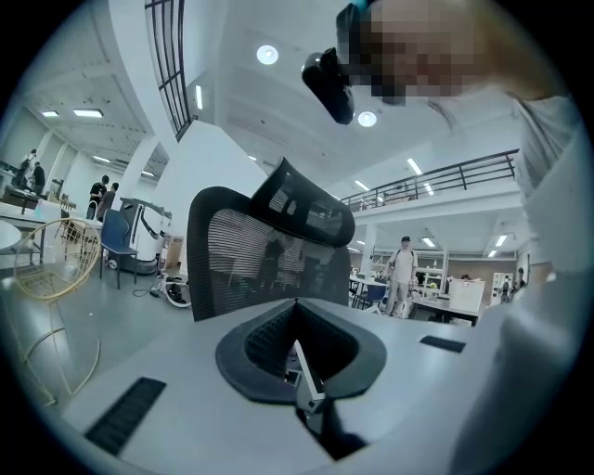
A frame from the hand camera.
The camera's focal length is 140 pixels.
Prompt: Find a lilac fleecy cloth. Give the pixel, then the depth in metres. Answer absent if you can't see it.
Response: absent

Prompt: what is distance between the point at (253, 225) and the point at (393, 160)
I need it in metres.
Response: About 6.45 meters, straight-line.

